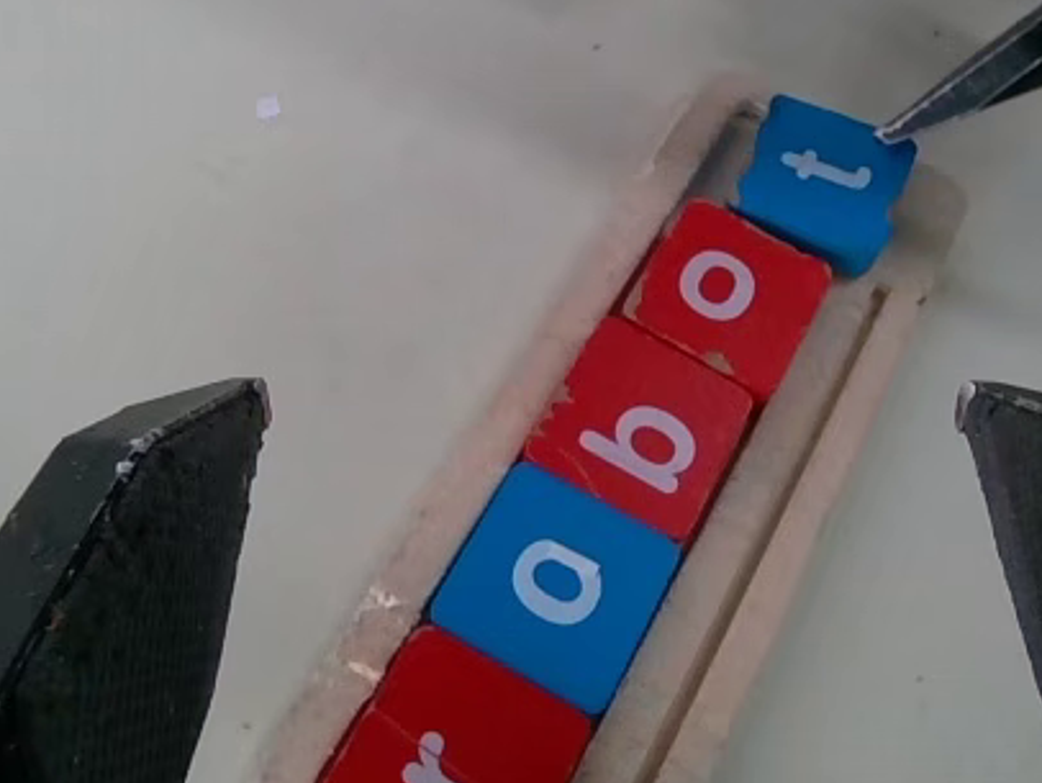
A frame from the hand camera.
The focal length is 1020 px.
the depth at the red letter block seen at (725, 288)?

The red letter block seen at (725, 288) sits about 18.4 centimetres away.

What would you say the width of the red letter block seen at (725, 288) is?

That'd be about 3.0 centimetres.

